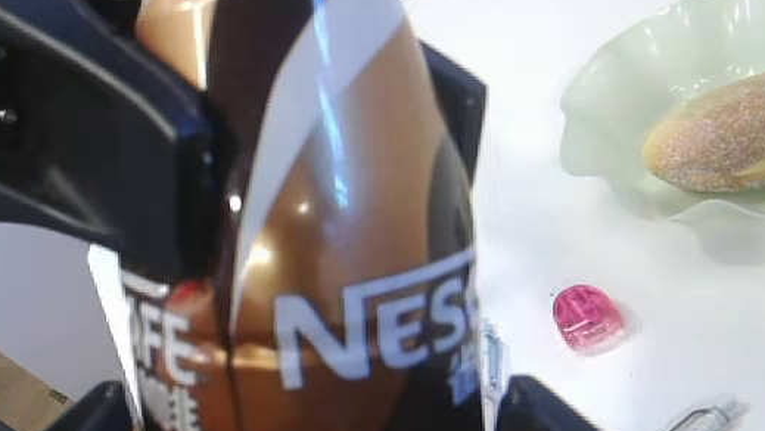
[request] Work out whether, in its camera frame, the gripper shifts up or down to point straight at the bottle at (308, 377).
Options: up | down
[reply] up
